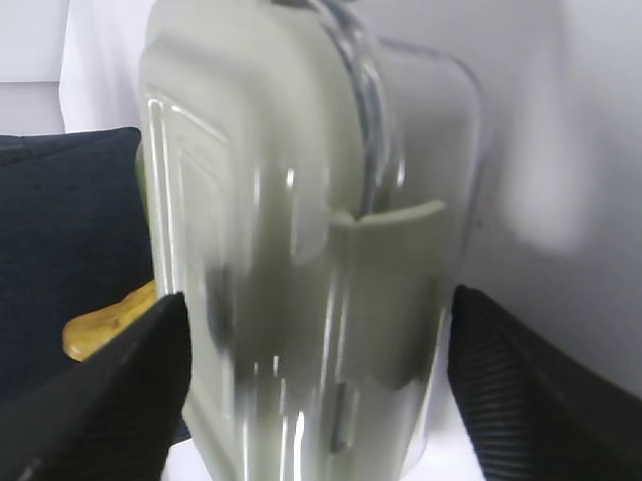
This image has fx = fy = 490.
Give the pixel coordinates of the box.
(301, 251)
